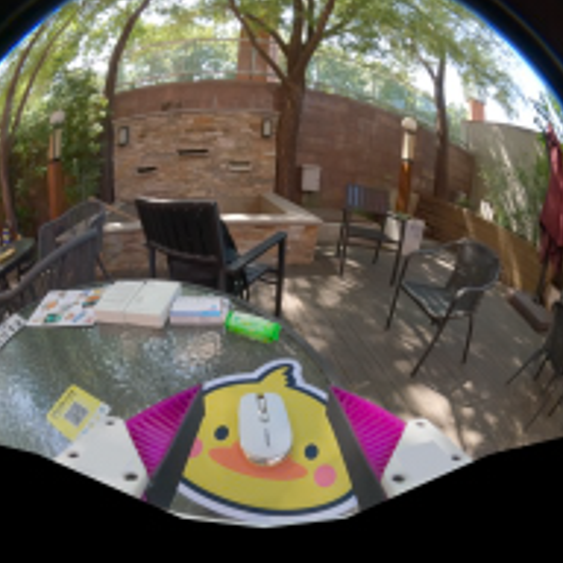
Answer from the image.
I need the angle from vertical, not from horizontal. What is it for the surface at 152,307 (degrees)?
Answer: Roughly 87°.
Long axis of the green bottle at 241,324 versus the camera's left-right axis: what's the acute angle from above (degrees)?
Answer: Roughly 17°.
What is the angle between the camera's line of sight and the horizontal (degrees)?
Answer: Roughly 27°.
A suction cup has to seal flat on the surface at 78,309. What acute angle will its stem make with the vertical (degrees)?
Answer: Roughly 1°.
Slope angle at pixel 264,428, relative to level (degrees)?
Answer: Roughly 6°.
